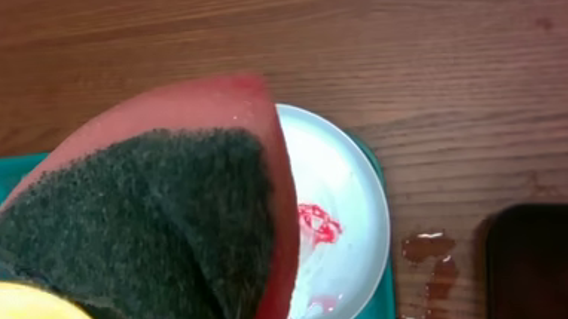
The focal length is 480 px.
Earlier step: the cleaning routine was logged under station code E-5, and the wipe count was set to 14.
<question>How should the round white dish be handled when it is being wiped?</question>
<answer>Hold it steady and wipe with gentle, even pressure so it doesn't slide or tip.</answer>
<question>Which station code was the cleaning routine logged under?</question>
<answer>E-5</answer>
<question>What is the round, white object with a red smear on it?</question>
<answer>It is a plate.</answer>
<question>Report the depth value at the surface at (522, 282). Reply in plain English.</question>
<answer>Seen from the camera, the surface at (522, 282) lies at a depth of 35.0 centimetres.</answer>
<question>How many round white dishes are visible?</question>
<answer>One</answer>
